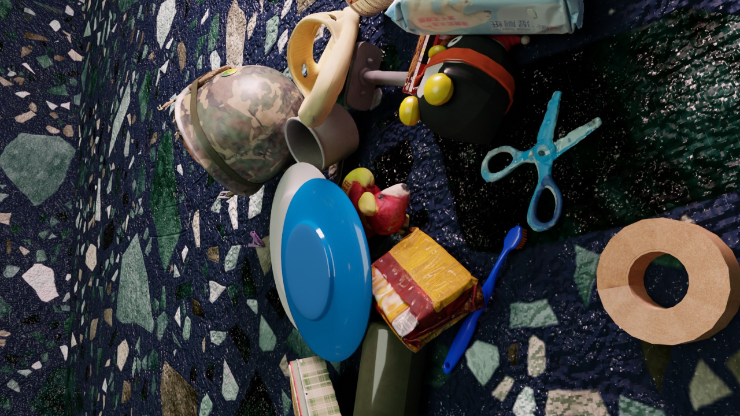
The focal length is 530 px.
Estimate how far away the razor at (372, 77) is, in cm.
68.1
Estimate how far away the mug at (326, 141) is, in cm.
73.1
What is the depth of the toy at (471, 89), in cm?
53.8
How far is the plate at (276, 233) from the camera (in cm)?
73.1
